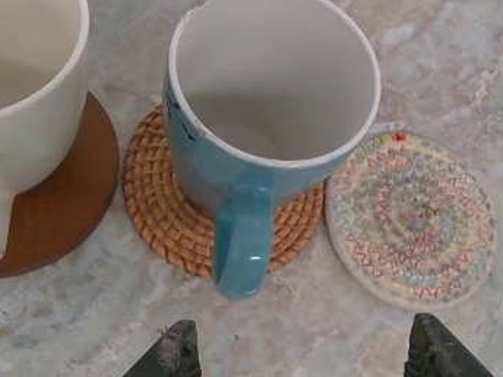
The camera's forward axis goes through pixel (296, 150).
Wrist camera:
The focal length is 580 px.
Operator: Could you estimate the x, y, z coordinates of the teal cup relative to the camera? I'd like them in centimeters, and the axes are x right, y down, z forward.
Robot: (-1.3, -2.5, 28.7)
